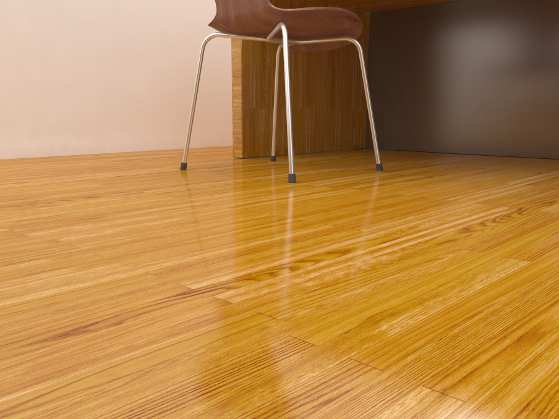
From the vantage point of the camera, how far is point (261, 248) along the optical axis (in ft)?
2.12

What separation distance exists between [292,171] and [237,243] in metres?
0.60

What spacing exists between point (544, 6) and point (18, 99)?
5.87ft

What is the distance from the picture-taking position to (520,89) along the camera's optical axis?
75.5 inches

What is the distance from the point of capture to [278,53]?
1.66 m

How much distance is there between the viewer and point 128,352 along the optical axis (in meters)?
0.37

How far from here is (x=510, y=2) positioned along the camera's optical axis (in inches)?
75.1

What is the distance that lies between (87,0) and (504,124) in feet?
5.15

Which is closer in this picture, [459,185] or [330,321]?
[330,321]

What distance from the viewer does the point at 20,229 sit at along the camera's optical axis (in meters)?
0.75

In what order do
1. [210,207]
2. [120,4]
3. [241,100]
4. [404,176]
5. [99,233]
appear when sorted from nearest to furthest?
1. [99,233]
2. [210,207]
3. [404,176]
4. [241,100]
5. [120,4]

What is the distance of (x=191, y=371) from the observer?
34 cm

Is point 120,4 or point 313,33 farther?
point 120,4

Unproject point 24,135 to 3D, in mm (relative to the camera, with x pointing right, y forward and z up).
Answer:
(-886, 1894, 256)

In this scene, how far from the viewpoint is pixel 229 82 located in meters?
2.54

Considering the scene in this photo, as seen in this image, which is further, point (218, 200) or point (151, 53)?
point (151, 53)

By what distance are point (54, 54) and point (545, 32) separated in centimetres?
168

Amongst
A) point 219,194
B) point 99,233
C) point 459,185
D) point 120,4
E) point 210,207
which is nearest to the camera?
point 99,233

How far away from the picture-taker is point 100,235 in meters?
0.71

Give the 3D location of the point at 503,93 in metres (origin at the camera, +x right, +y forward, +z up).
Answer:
(0.79, 1.96, 0.41)

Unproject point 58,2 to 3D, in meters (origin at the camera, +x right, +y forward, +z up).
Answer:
(-0.78, 1.93, 0.73)

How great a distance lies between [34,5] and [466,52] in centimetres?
153

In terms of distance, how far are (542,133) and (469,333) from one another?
67.0 inches
